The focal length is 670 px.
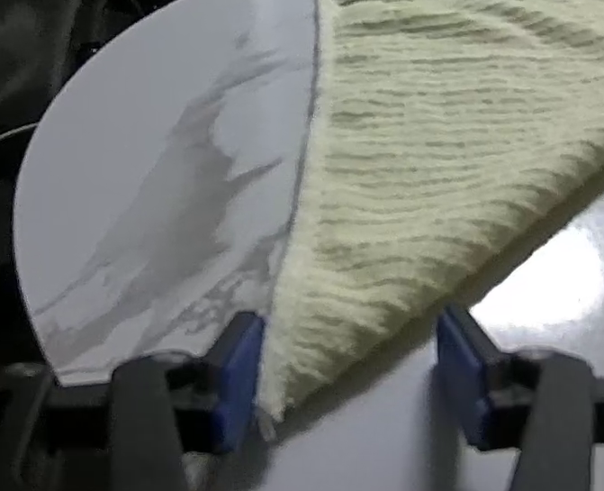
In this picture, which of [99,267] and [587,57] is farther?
[587,57]

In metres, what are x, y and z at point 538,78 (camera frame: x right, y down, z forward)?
(0.107, -0.074, 0.282)

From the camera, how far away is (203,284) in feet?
0.652

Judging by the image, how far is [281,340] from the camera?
168 mm

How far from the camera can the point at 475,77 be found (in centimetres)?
28.8

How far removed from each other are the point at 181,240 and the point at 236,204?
25 mm

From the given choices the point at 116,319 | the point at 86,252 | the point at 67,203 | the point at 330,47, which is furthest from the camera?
the point at 330,47

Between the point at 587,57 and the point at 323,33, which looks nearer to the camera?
the point at 587,57

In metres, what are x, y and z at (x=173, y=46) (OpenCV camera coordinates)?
(-0.072, -0.108, 0.352)

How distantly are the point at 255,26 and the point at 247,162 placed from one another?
0.481 feet

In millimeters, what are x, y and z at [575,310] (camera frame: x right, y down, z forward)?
(76, 20, 176)

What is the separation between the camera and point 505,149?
24.0 cm

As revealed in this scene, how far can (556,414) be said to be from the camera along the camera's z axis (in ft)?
0.277

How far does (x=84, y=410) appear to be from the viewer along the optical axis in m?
0.094

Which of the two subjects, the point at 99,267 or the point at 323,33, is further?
the point at 323,33

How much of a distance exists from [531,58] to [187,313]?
0.692 ft

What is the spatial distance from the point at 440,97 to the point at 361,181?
2.77 inches

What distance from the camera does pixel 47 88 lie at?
623mm

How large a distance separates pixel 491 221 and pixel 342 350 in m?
0.070

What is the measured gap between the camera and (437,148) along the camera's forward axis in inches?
9.64

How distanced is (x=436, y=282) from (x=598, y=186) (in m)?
0.082

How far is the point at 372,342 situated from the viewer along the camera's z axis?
17.0 cm

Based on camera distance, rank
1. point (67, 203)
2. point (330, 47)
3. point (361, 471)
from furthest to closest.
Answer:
point (330, 47)
point (67, 203)
point (361, 471)
